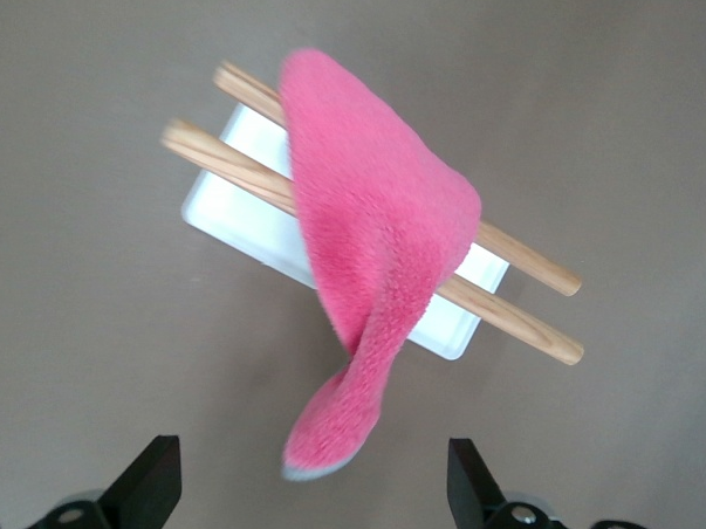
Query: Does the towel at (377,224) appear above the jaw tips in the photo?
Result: Yes.
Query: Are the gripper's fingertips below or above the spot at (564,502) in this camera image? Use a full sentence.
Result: In the camera image, the gripper's fingertips are above the spot at (564,502).
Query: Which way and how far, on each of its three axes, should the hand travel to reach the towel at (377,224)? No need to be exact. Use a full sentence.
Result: To land the fingertips on the towel at (377,224), translate the gripper 25 millimetres to the right, 81 millimetres up and 46 millimetres forward.
